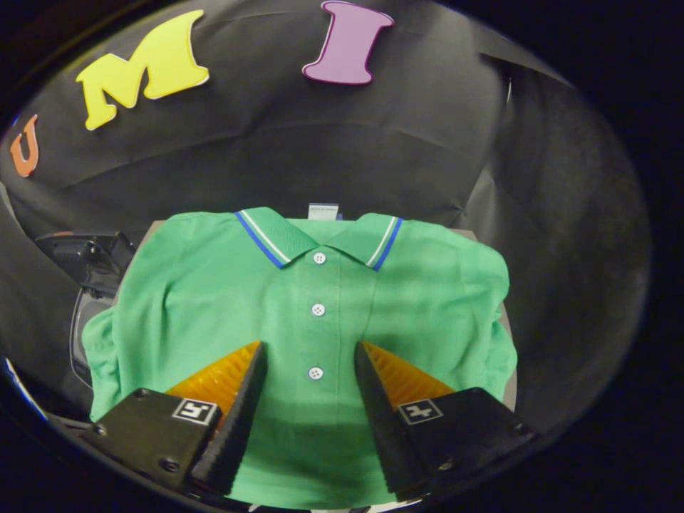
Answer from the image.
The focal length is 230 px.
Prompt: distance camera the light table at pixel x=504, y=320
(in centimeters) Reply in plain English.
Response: The range from the camera to the light table at pixel x=504, y=320 is 13.2 centimeters.

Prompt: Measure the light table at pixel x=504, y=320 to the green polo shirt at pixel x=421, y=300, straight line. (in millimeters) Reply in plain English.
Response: The green polo shirt at pixel x=421, y=300 lies at a distance from the light table at pixel x=504, y=320 of about 74 millimeters.

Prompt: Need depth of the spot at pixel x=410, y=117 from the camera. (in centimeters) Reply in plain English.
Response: Measured from the camera, the spot at pixel x=410, y=117 is 37.9 centimeters away.

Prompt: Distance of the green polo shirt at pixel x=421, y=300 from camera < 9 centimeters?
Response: no

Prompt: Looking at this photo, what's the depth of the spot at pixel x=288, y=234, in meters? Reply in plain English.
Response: Measured from the camera, the spot at pixel x=288, y=234 is 0.167 meters away.

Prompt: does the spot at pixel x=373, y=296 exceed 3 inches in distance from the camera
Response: yes

